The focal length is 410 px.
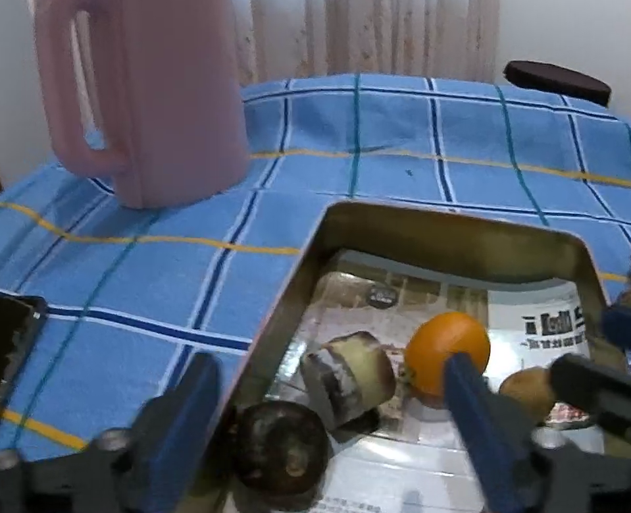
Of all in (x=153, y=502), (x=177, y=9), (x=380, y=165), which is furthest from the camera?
(x=380, y=165)

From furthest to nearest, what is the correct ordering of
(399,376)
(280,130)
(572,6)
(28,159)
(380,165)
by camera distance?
(572,6), (28,159), (280,130), (380,165), (399,376)

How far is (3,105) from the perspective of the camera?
0.639 m

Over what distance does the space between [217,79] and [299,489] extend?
0.295 meters

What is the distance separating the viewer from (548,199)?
306 millimetres

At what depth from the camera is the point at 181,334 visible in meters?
0.207

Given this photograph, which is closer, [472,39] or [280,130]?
[280,130]

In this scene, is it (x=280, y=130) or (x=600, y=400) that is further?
(x=280, y=130)

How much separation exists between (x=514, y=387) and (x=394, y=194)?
203 millimetres

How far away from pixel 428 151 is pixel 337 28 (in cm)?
109.6

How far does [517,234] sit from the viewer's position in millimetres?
201

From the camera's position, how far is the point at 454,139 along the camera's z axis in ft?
1.206

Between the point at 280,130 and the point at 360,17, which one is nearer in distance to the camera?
the point at 280,130

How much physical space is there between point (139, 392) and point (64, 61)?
21.3cm

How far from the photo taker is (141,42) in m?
0.247

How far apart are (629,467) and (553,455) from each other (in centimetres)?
2.1

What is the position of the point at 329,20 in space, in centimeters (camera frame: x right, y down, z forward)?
(4.0, -79.4, 119.2)

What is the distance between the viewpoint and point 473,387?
0.093m

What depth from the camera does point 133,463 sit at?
7.0cm

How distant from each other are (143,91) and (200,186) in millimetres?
95

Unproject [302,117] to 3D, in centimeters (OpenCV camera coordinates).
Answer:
(-1.4, -14.5, 40.3)

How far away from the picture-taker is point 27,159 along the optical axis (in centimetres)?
73.7

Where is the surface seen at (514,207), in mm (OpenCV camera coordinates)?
(162, -40, 298)
